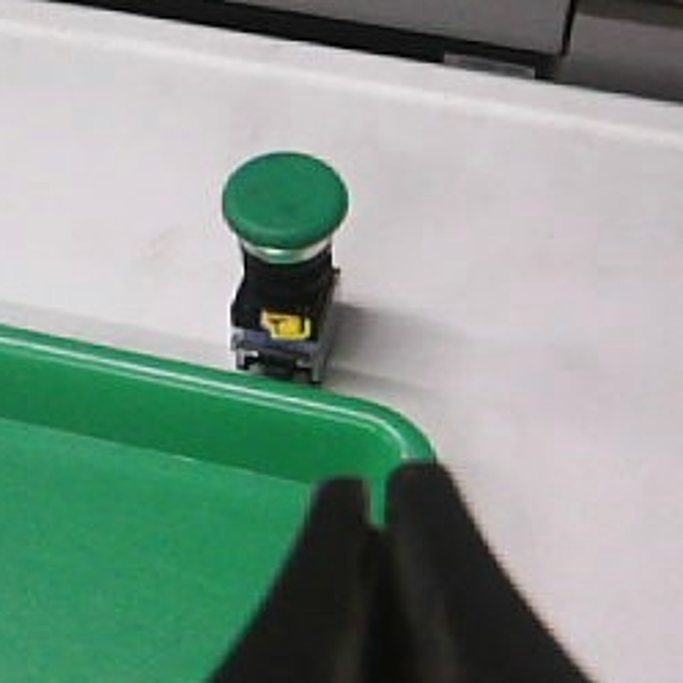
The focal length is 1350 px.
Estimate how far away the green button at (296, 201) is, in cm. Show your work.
Actual size ≈ 3.7 cm
Edges: (223, 201), (346, 201)
Size in pixels = 346 − 223 = 123 px
Depth = focal length × actual size ÷ size in pixels = 1350 × 3.7 ÷ 123 = 40.6 cm
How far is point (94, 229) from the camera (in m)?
0.49
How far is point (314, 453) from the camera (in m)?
0.42
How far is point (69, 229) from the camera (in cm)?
49.4
